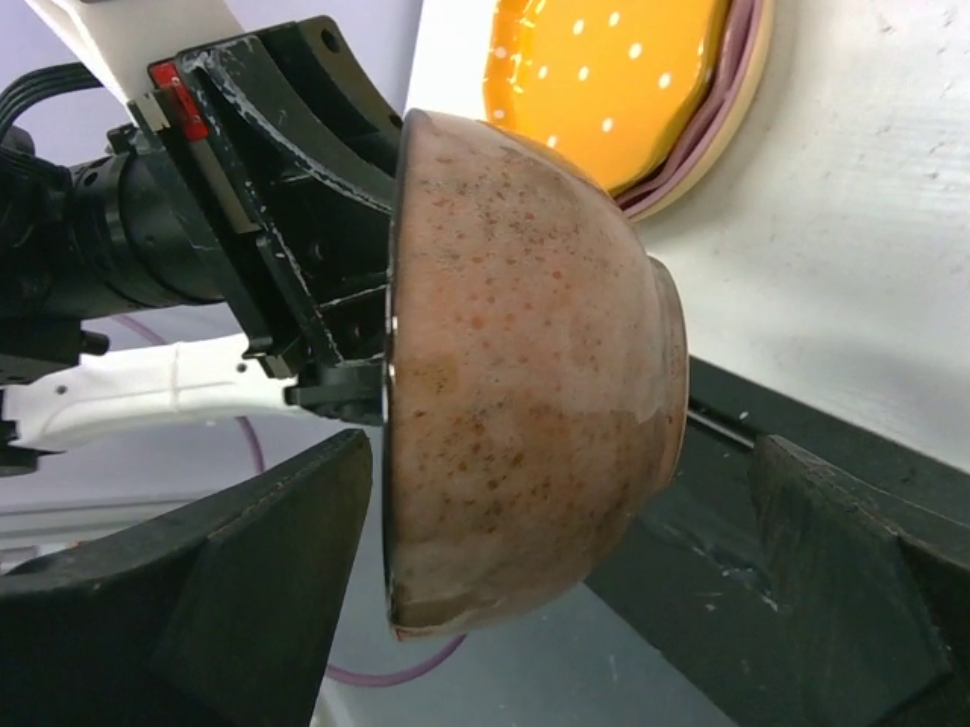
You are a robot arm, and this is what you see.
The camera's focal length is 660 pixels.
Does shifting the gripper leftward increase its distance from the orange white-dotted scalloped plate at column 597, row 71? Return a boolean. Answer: true
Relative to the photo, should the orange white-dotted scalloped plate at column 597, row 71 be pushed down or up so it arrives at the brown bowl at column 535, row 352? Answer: down
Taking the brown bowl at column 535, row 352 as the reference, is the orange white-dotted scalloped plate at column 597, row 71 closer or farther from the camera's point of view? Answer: farther
